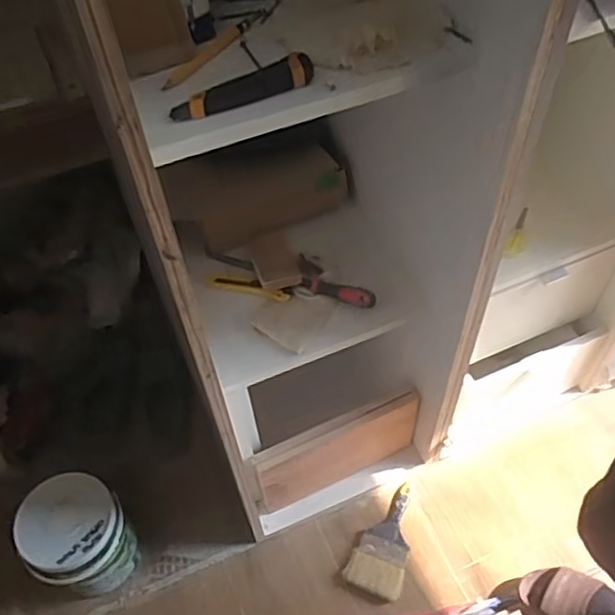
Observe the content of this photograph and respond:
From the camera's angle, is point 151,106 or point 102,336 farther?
point 102,336

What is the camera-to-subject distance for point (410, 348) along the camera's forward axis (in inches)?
42.30

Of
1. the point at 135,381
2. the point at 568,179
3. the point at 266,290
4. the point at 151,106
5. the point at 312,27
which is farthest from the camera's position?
the point at 135,381

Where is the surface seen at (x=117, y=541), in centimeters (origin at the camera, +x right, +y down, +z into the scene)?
(-32.9, 40.8, 106.9)

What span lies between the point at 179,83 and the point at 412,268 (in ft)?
1.49

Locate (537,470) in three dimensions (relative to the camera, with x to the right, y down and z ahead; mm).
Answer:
(488, 349, 1310)

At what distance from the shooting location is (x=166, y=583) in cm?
119.1

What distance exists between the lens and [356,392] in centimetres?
111.5

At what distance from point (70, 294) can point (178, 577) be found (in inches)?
24.09

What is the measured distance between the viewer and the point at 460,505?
4.170ft

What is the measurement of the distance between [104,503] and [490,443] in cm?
80.0

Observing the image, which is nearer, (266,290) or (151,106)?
(151,106)

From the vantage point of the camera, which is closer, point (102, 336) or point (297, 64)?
point (297, 64)

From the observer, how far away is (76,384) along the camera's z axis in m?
1.41

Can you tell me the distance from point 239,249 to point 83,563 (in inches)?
23.55

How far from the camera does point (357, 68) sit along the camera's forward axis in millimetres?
657

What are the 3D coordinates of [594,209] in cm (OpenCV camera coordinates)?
(43.1, -14.5, 95.2)

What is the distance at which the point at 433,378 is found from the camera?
1.17 m

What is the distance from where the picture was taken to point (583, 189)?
92.8cm

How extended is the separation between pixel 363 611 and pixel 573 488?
506 millimetres

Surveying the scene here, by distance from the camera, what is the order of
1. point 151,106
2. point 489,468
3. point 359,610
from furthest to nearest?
point 489,468, point 359,610, point 151,106

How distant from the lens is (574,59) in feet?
2.51

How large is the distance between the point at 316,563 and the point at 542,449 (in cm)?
54.4
